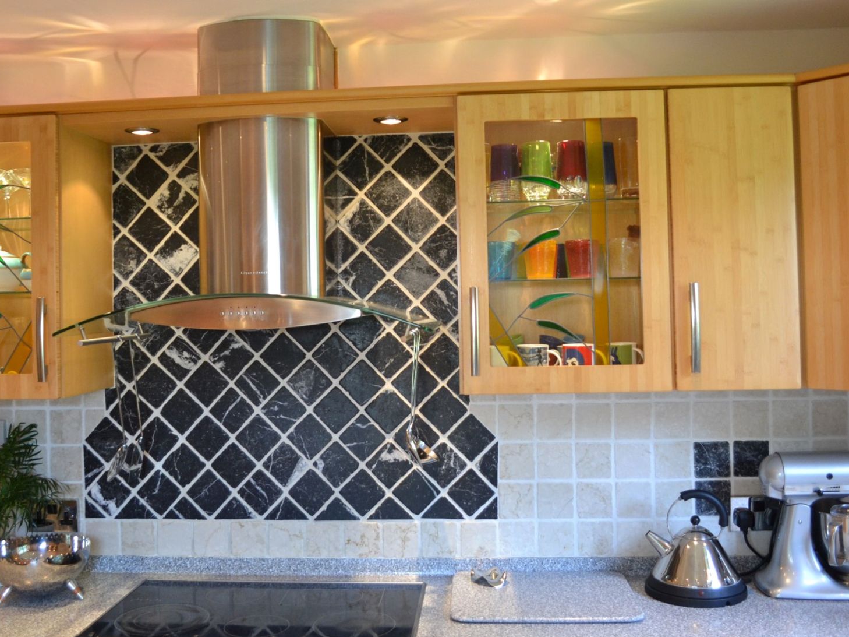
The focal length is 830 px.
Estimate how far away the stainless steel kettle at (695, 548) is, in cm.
209.6
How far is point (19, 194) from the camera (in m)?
2.25
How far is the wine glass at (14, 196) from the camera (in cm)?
226.0
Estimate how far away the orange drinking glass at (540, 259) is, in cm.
211.5
